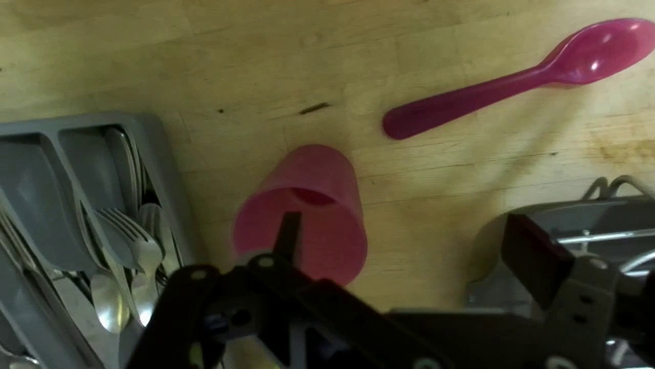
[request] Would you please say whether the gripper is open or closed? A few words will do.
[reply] The gripper is open.
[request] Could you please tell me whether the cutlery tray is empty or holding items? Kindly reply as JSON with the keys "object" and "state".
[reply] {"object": "cutlery tray", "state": "holding items"}
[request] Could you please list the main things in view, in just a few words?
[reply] Pink cup, pink spoon, grey cutlery tray, metal cutlery, dark grey rack, black gripper, wooden surface.
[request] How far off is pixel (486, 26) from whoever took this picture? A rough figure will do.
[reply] about 9 in
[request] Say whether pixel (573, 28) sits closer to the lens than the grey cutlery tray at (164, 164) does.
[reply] yes
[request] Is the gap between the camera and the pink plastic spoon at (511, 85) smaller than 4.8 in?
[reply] no
